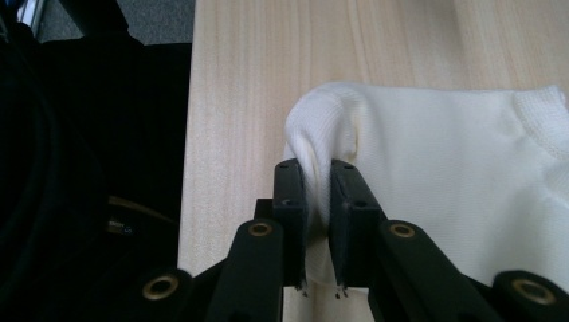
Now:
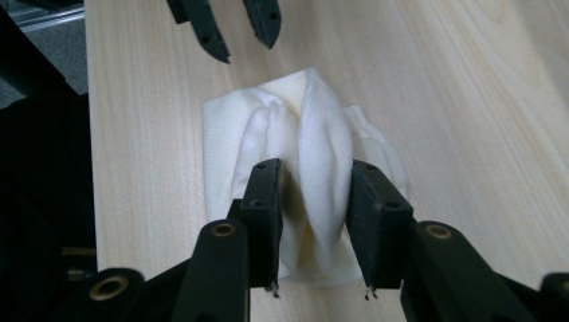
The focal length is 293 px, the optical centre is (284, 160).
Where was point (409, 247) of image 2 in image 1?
on the gripper
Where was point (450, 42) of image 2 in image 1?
out of view
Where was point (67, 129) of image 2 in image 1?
[134, 72]
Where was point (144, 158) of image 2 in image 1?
[251, 112]
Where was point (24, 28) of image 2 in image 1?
out of view
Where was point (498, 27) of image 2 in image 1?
out of view
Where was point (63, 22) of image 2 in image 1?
out of view
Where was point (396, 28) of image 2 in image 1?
out of view
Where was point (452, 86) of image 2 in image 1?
out of view
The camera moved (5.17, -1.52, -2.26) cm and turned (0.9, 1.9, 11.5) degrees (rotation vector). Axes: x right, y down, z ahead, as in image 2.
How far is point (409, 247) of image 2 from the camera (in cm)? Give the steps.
Match in image 1: it moves with the camera, so can't triangulate
Depth ≈ 6.9 cm
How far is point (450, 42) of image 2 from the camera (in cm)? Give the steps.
Match in image 1: out of view, so can't triangulate
Depth ≈ 16.0 cm
